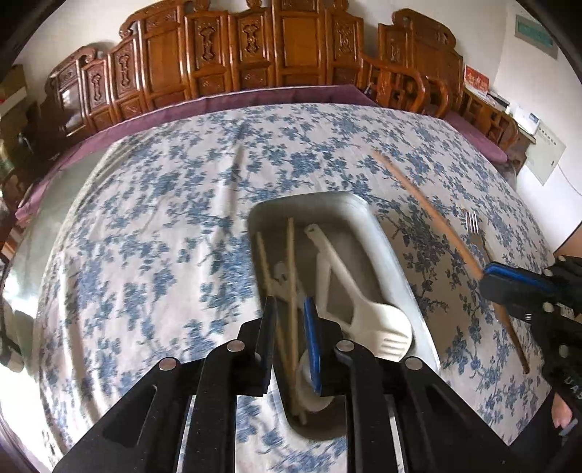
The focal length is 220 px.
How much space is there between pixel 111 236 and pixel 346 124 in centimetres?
49.7

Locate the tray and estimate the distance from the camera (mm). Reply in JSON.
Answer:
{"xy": [385, 251], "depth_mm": 190}

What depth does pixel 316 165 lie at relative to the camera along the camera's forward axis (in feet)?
1.093

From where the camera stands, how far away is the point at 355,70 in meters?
0.886

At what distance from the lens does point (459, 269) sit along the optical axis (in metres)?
0.233

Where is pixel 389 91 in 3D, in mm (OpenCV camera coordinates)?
(424, -676, 723)

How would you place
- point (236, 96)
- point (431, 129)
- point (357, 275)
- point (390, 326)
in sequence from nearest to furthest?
point (390, 326) → point (357, 275) → point (431, 129) → point (236, 96)

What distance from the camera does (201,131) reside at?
41.2 centimetres

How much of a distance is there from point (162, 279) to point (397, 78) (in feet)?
3.315

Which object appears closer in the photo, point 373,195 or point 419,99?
point 373,195

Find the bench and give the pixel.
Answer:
(163,58)

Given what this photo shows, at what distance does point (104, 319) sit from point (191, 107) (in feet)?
3.130

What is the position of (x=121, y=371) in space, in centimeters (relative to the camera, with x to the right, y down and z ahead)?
(-17.8, 13.0, 15.7)

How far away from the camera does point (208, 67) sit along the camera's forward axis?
787 millimetres

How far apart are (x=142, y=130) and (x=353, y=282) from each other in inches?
39.49

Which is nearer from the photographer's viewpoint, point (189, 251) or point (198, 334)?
point (198, 334)

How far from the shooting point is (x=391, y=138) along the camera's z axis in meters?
0.408

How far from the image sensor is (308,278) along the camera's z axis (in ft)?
0.710

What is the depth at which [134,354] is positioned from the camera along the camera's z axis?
0.559 feet
